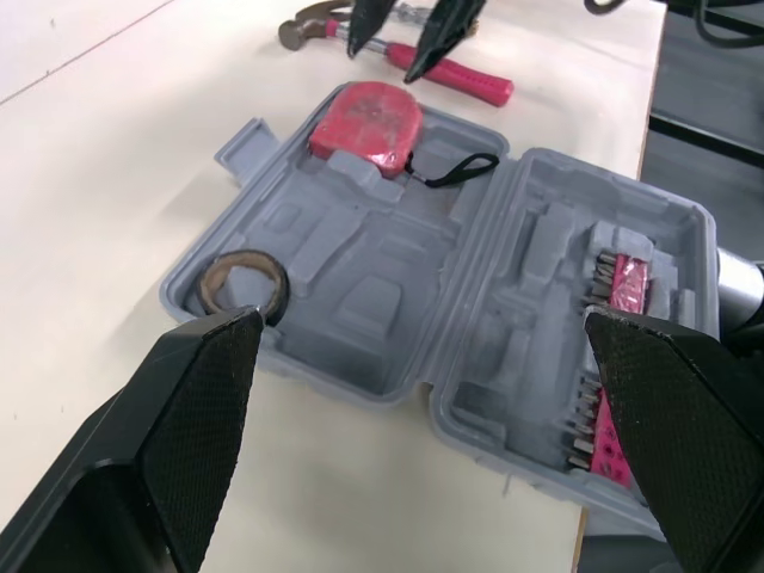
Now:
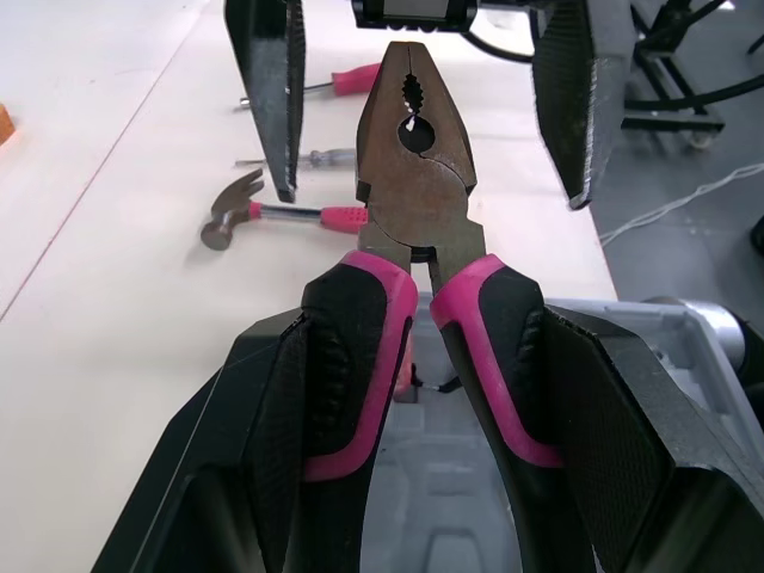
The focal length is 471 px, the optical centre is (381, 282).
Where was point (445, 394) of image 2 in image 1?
[430, 188]
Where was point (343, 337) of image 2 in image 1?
moved
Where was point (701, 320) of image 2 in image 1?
[706, 216]
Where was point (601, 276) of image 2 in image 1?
[627, 168]
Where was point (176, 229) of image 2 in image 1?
[261, 29]
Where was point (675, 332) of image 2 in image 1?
[677, 226]
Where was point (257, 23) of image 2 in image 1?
moved
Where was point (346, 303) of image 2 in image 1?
moved
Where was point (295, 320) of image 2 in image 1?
on the gripper
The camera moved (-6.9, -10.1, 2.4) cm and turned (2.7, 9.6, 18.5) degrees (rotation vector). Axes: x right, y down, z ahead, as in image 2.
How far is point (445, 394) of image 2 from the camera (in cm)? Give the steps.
Same point in image 1: (430, 188)
Lens distortion: small
Without the rotation = (430, 188) rotated by (-2.7, -9.6, -18.5) degrees = (324, 212)
Shift in y = 212 - 394 = -182 px
Pixels from centre = 212 - 282 = -70 px
Depth = (focal length × move down - pixels from centre × move ahead) / shift = (471 × (-10.1) - (-70) × 2.4) / (-182) = (-4757.1 - (-168)) / (-182) = -4589.1 / (-182) = 25.2 cm
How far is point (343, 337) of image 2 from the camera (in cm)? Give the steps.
Same point in image 1: it moved, so can't triangulate
Estimated depth ≈ 9.0 cm
